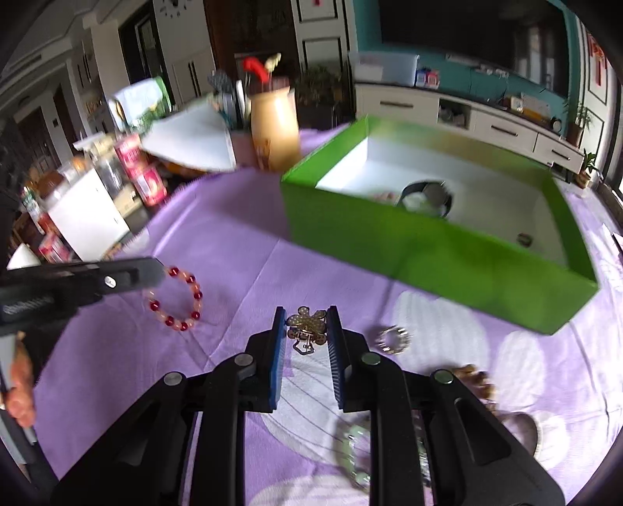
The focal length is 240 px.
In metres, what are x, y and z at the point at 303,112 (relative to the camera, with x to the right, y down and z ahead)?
(-0.033, -0.973, 1.459)

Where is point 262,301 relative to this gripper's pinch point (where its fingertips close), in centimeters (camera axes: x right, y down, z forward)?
(-3.9, 0.3, 6.3)

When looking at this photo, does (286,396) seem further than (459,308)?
No

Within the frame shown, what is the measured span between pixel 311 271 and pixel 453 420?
170mm

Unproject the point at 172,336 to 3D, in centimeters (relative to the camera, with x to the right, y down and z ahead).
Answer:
(-11.7, 7.2, 17.4)

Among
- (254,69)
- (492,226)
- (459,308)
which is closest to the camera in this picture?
(459,308)

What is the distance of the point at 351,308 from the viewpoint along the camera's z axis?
0.589 ft

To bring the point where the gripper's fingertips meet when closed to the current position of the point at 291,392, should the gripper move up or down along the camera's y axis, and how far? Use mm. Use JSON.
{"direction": "down", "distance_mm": 56}

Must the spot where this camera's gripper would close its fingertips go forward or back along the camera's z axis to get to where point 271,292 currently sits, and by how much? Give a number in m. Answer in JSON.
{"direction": "forward", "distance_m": 0.068}

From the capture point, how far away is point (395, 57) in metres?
1.09

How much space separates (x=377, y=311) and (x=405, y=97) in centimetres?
167.9

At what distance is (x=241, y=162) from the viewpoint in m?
0.37

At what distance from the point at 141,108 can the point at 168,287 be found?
0.44 metres

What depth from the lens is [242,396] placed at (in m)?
0.07

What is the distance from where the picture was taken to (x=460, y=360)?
135mm

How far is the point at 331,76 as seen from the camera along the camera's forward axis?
1.43 m

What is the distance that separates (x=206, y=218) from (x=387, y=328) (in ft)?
0.80

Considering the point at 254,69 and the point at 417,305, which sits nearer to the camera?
the point at 417,305

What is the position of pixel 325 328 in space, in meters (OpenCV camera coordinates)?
(0.009, 0.039, 0.119)

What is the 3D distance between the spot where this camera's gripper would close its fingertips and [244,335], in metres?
0.07

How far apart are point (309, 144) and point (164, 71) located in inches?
120.38

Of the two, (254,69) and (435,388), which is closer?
(435,388)

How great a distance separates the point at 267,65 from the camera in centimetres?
28.0

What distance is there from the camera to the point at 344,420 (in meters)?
0.12

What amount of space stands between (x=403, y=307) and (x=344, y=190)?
16.7 centimetres

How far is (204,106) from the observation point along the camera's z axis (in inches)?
14.20

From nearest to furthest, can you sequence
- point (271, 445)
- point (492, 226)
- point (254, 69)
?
point (271, 445) < point (492, 226) < point (254, 69)
